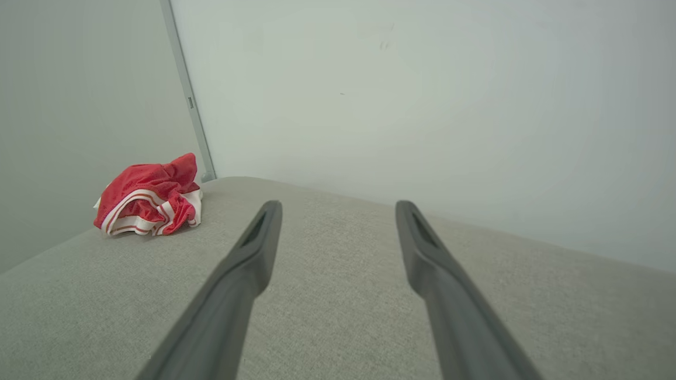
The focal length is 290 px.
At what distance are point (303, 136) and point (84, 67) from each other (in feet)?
1.991

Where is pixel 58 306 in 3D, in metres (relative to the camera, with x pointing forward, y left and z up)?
(0.310, 0.323, -0.134)

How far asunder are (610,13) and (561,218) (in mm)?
322

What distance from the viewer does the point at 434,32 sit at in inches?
20.02

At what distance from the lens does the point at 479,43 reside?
0.476 m

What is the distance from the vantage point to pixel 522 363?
0.178 feet

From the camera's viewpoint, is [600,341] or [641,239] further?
[641,239]

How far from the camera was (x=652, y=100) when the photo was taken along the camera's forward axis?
1.249 ft

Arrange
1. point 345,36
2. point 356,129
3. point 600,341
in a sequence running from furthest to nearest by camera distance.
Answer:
point 356,129, point 345,36, point 600,341

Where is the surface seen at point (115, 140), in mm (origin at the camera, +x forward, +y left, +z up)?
(816, 651, 146)

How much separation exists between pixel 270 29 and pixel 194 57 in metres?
0.361

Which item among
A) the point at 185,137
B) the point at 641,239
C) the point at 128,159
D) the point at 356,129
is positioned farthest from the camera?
the point at 185,137

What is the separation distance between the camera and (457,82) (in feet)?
1.690

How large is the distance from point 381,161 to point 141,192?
468 millimetres

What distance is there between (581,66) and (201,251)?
60.9 centimetres

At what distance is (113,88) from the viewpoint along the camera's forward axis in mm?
788

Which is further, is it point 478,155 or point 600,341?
point 478,155

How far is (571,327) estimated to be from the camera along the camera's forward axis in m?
0.235

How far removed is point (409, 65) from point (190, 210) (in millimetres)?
472

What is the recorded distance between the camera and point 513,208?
1.764 ft

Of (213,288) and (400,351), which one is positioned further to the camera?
(400,351)

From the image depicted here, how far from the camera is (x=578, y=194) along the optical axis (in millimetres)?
471

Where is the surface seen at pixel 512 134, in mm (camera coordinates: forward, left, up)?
(496, -305, 97)
